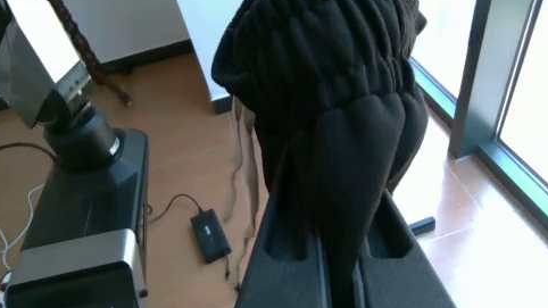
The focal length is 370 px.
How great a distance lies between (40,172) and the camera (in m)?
2.088

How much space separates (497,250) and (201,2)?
5.444 feet

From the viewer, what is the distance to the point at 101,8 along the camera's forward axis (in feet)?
8.253

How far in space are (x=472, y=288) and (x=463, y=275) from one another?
0.044m

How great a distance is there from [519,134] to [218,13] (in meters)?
1.476

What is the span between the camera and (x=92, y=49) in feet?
8.741

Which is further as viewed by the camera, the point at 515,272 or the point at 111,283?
the point at 515,272

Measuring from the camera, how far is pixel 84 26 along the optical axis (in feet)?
8.401

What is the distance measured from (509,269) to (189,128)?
5.470 feet

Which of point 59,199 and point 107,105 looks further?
point 107,105

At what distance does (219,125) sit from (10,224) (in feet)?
3.677

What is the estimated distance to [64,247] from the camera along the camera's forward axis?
47.8cm

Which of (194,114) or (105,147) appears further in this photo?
(194,114)

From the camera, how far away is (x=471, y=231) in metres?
1.196

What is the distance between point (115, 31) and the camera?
2626mm

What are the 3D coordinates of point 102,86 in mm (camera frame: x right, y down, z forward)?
(-1197, -470, 2651)

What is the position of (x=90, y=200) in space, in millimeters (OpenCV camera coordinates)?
(-259, 66, 531)

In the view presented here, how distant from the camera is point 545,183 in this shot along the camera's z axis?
1221mm

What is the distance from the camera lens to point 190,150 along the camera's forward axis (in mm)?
1960

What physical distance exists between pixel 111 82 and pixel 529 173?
94.91 inches

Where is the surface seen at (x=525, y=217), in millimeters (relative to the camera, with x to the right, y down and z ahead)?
(854, 216, 1183)

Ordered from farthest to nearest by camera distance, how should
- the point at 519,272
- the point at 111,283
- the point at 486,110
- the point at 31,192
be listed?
the point at 31,192
the point at 486,110
the point at 519,272
the point at 111,283

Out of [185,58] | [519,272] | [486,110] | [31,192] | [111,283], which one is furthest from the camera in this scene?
[185,58]
